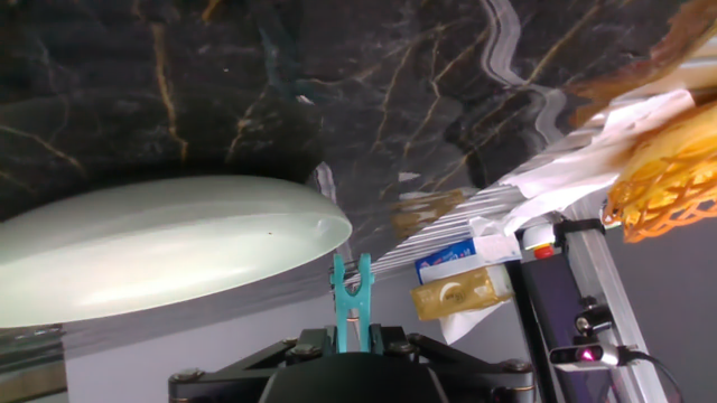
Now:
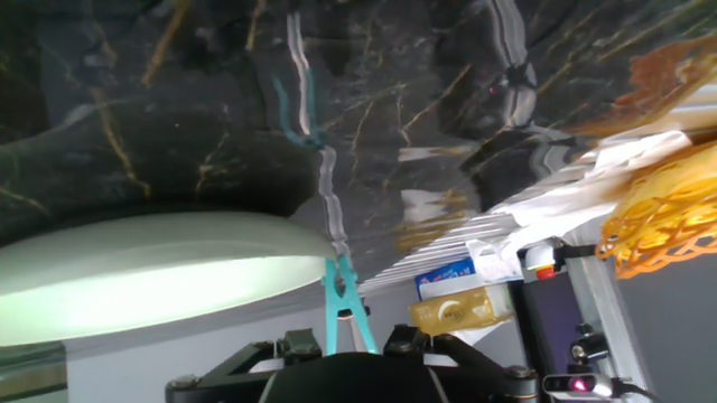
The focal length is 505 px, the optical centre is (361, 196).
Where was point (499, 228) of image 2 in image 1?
[502, 204]
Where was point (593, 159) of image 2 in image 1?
[602, 121]
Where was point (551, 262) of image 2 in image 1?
[550, 240]
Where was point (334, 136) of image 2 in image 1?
[369, 87]
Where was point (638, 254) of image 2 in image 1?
[646, 216]
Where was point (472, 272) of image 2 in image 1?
[472, 253]
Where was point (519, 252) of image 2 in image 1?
[517, 232]
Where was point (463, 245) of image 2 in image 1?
[466, 224]
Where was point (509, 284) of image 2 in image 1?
[507, 265]
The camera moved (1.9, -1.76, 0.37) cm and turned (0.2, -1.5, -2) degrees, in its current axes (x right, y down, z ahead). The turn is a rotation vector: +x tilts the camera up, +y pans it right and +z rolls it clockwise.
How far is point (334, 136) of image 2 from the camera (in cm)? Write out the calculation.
Match in image 1: (369, 87)
Lens distortion: small
With the camera's turn undone = (369, 87) rotated by (-0.2, 1.5, 2) degrees = (386, 89)
Disparity in x = 386 - 334 = 52 px
Pixels from centre = 386 - 361 = 25 px
Depth = (focal length * move right - pixels from centre * move ahead) / disparity = (505 * 1.9 - 25 * 0.37) / 52 = (959.5 - 9.25) / 52 = 950.25 / 52 = 18.3 cm
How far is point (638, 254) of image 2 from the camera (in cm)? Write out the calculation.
Match in image 1: (646, 216)
Lens distortion: small
With the camera's turn undone = (646, 216) rotated by (-0.2, 1.5, 2) degrees = (663, 228)
Disparity in y = 228 - 254 = -26 px
Pixels from centre = 228 - 196 = 32 px
Depth = (focal length * move down - pixels from centre * move ahead) / disparity = (505 * (-1.76) - 32 * 0.37) / (-26) = (-888.8 - 11.84) / (-26) = -900.64 / (-26) = 34.6 cm
